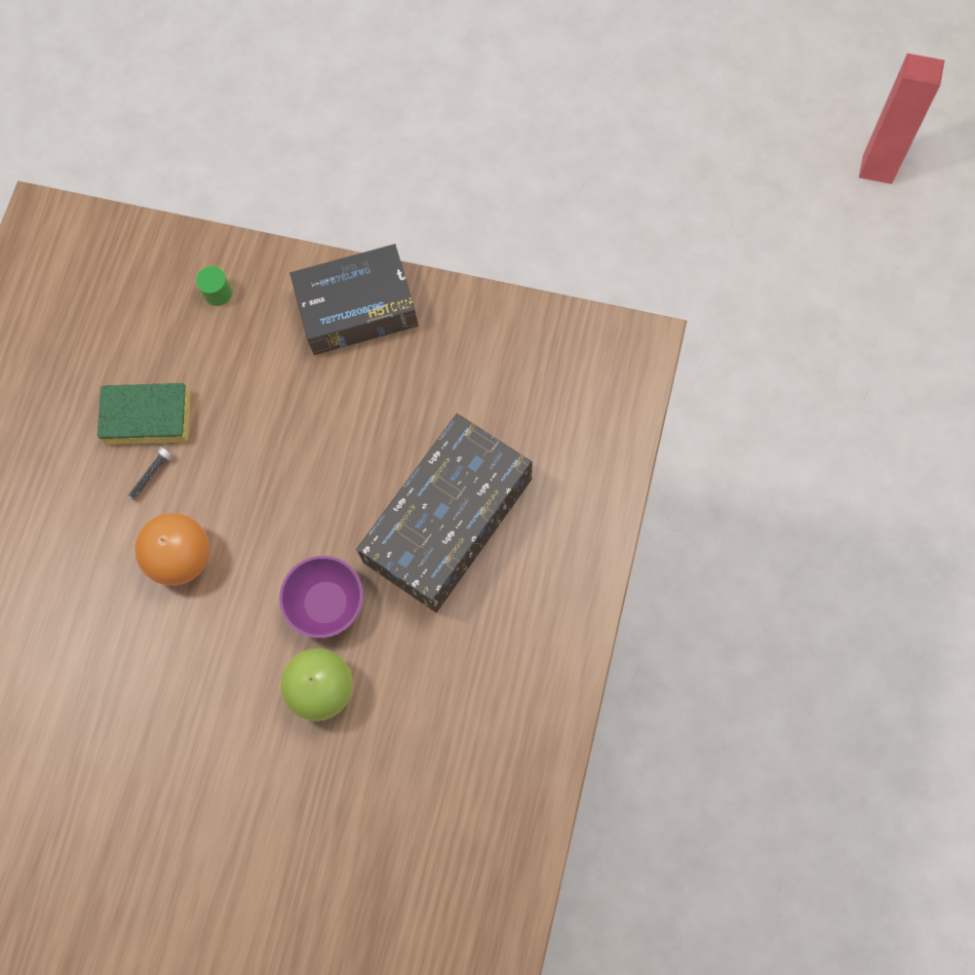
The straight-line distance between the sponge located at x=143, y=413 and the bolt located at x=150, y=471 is 0.06 m.
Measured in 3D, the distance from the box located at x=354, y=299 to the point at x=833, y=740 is 1.21 m.
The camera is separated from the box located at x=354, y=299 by 1.40 m.
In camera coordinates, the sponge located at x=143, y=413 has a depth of 1.39 m.
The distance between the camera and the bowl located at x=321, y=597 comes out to 1.35 m.
